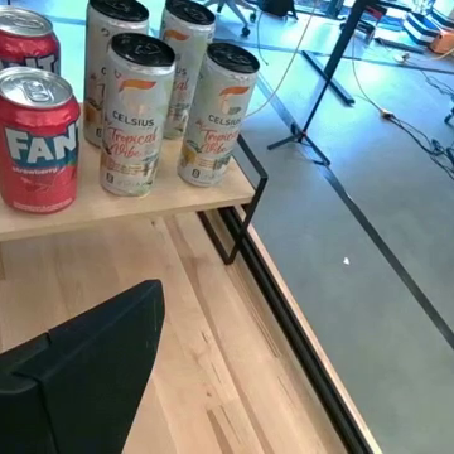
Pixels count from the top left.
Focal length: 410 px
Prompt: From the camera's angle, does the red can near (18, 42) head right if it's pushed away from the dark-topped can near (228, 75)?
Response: no

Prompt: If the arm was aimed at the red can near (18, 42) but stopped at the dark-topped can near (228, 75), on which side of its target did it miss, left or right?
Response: right

